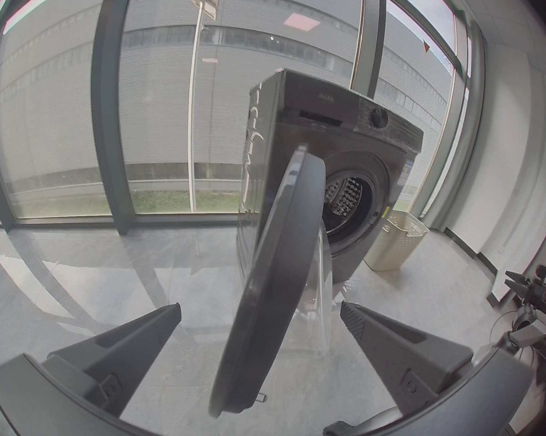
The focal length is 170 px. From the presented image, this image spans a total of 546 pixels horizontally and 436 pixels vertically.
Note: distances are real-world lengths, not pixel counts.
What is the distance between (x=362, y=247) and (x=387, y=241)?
0.32 meters

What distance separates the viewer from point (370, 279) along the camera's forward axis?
0.96 meters

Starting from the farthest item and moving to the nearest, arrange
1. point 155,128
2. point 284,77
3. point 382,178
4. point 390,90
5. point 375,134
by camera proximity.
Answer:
point 390,90
point 155,128
point 382,178
point 375,134
point 284,77

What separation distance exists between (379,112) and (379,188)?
27.0 cm

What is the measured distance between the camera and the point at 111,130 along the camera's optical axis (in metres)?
0.60

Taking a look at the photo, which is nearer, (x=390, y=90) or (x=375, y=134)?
(x=375, y=134)

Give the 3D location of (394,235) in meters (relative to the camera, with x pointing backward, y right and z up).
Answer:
(-0.873, 0.696, -0.099)

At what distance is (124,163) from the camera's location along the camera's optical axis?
2.554 ft

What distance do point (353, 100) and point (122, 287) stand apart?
1123mm

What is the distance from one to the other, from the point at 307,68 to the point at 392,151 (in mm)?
745

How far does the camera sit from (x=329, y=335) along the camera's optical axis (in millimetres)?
638

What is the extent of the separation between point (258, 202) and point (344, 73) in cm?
107.5

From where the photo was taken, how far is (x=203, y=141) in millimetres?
876

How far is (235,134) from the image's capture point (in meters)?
0.91

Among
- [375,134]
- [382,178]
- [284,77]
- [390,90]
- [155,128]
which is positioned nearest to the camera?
[284,77]

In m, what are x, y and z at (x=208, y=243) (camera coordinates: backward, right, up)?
(-0.979, -0.388, -0.154)

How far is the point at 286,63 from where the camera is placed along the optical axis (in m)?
0.75

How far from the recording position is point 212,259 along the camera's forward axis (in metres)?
0.89

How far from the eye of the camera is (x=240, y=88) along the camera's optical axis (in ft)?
2.53

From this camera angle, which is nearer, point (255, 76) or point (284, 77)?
point (284, 77)

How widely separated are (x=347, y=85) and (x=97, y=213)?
6.301ft

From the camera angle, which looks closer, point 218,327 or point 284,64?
point 218,327

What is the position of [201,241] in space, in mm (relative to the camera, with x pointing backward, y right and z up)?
(-984, -433, -142)
